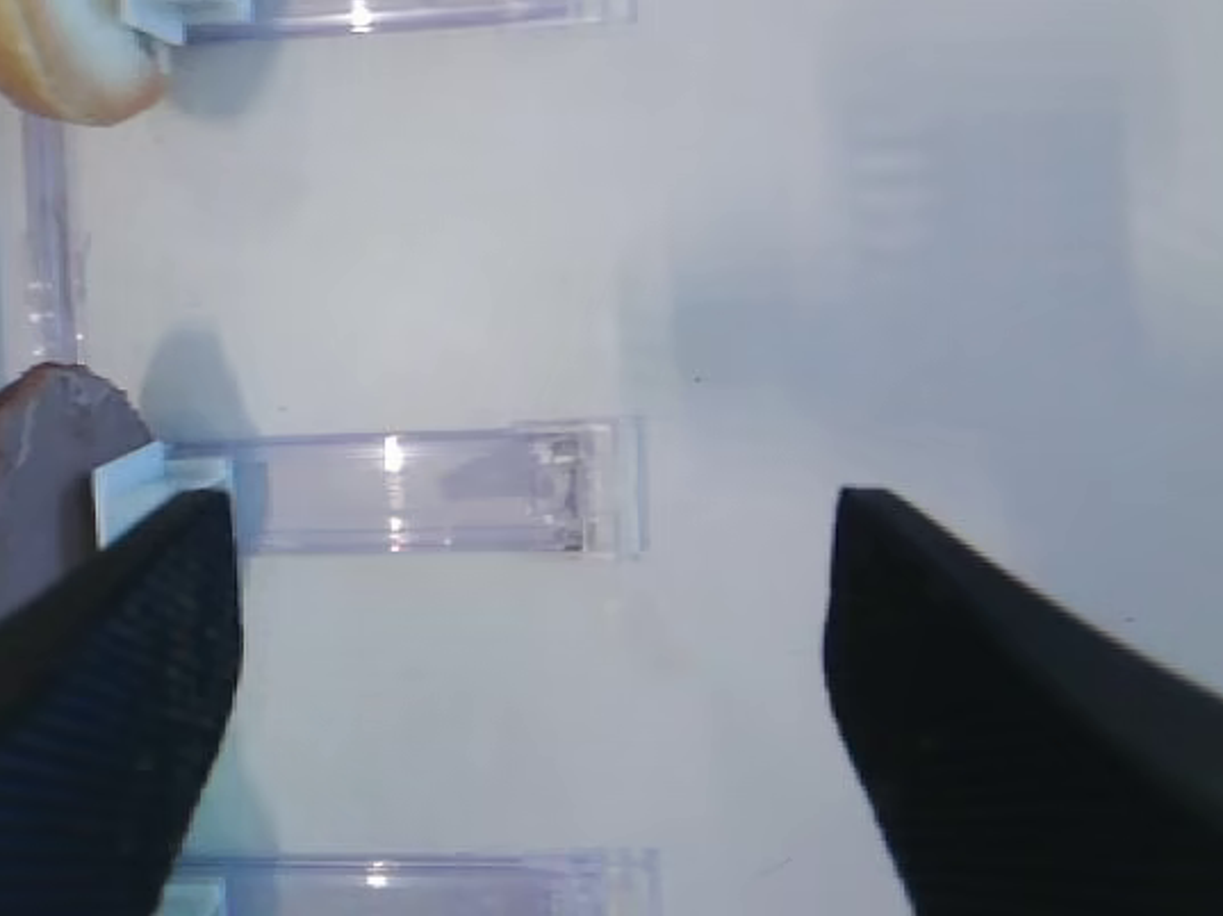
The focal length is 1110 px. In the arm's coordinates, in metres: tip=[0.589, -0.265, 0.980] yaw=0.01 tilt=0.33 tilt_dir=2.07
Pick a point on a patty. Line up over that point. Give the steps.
Patty: pixel (17, 495)
Going straight down, the gripper lands at: (634, 364)
Offset right in the image ≈ -0.134 m
Offset up in the image ≈ -0.025 m
Image right, in the arm's axes = (cos(yaw), sin(yaw)) = (cos(0.01), sin(0.01)) = (1.000, 0.010)
Image up, in the arm's axes = (-sin(yaw), cos(yaw)) = (-0.010, 1.000)
Move = offset right × image right + offset up × image up = -0.134 × (1.000, 0.010) + (-0.025) × (-0.010, 1.000) = (-0.134, -0.026) m
Target = tip + move = (0.589, -0.265) + (-0.134, -0.026) = (0.455, -0.291) m
Length of the move = √((-0.134)² + (-0.026)²) = 0.136 m
Lined up before the move (within 0.02 m)? 0.136 ≥ 0.02, so no
